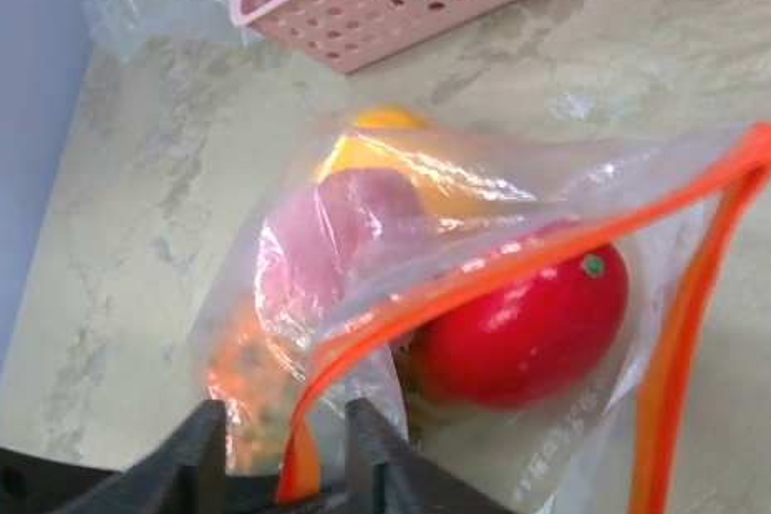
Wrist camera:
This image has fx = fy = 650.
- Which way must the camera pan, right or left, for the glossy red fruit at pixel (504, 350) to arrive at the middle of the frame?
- Right
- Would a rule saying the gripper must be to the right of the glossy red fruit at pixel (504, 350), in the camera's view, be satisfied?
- No
